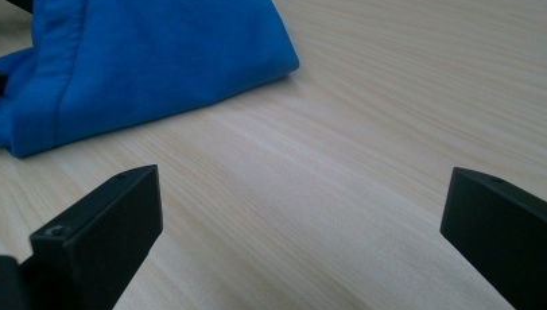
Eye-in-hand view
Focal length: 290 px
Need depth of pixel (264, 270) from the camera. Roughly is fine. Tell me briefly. It's about 0.13 m away.
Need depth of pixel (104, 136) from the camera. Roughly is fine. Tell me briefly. It's about 0.18 m away.
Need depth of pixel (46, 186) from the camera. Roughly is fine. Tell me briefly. It's about 0.16 m away.
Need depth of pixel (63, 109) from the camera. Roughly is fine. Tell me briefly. It's about 0.16 m away.
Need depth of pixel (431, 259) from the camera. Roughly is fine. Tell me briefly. It's about 0.13 m away.
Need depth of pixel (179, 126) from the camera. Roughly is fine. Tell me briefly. It's about 0.18 m away.
